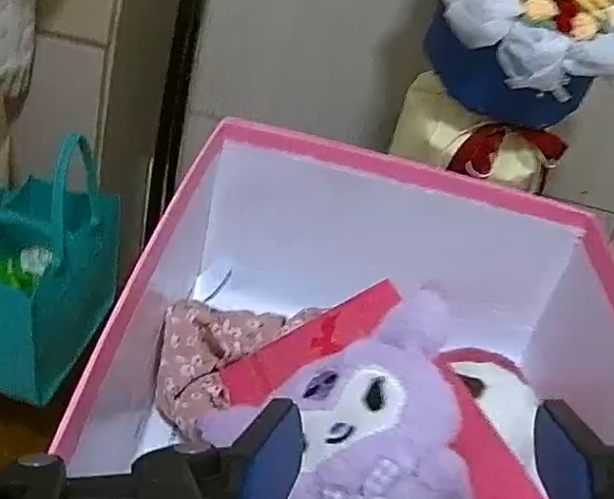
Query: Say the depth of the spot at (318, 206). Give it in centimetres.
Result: About 37.5 centimetres.
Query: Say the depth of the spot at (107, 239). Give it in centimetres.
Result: About 108.4 centimetres.
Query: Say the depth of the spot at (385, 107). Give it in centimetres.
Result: About 101.8 centimetres.
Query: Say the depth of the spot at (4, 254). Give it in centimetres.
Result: About 99.0 centimetres.
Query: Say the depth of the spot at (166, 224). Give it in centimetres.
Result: About 27.9 centimetres.
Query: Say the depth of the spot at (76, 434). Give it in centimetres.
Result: About 18.7 centimetres.
